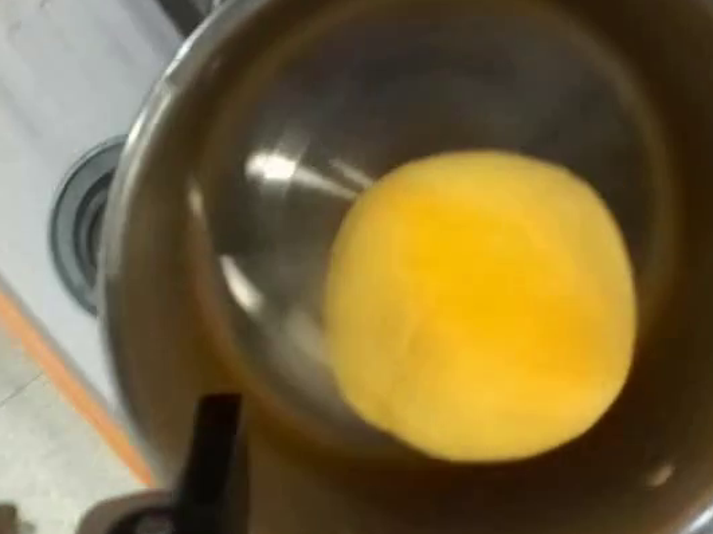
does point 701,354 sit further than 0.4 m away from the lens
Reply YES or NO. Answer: NO
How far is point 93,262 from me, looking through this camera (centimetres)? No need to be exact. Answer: 25 cm from the camera.
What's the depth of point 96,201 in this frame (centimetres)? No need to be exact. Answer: About 25 cm from the camera.
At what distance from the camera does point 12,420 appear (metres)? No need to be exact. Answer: Roughly 0.93 m from the viewpoint.
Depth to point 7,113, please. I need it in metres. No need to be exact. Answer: About 0.25 m.
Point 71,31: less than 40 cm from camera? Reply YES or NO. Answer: YES
